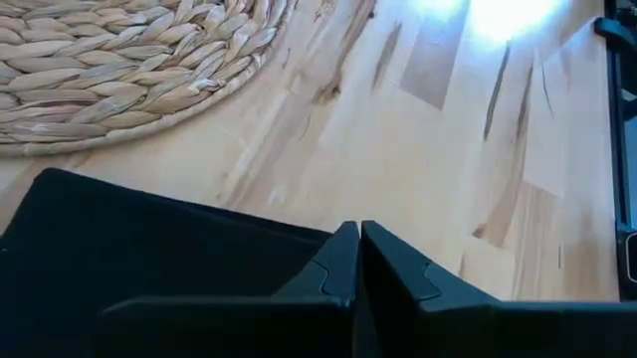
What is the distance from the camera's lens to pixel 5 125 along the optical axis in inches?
7.14

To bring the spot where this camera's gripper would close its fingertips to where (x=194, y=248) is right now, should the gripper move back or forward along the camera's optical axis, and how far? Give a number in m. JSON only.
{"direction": "forward", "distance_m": 0.067}

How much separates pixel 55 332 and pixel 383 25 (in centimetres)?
32.9

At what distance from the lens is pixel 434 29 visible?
32.7 centimetres

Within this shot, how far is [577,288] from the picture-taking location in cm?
25.0

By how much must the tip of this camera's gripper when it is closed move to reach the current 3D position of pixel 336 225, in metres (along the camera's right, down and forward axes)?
(0.000, 0.010, 0.107)

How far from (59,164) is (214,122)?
9.1cm

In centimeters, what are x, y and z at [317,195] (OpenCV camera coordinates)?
(-0.3, 1.0, 22.2)

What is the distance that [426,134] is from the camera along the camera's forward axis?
27.0 centimetres

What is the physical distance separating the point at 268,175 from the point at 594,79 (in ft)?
1.308

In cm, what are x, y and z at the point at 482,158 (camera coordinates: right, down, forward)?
(13.8, -2.0, 27.6)

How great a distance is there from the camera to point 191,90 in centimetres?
21.7

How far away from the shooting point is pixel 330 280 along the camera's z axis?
65 mm

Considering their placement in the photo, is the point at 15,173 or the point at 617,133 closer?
the point at 15,173

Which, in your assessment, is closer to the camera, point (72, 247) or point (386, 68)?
point (72, 247)

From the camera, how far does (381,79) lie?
0.920 ft

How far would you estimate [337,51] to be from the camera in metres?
0.279

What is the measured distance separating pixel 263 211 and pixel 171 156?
2.66 inches

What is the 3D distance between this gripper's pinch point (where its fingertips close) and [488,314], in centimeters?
7.5

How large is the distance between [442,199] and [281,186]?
0.410 feet

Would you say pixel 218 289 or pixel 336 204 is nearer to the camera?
pixel 218 289

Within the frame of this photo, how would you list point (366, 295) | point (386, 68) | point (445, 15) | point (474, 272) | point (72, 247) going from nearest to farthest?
point (366, 295), point (72, 247), point (474, 272), point (386, 68), point (445, 15)

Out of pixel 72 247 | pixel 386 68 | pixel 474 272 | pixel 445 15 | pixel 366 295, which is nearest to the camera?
pixel 366 295

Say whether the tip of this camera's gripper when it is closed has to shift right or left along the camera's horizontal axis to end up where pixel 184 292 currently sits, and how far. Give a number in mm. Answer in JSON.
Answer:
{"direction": "left", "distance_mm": 81}

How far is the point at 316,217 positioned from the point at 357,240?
127 mm

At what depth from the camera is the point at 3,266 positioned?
152mm

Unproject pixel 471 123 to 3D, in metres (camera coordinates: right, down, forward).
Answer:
(0.135, -0.052, 0.289)
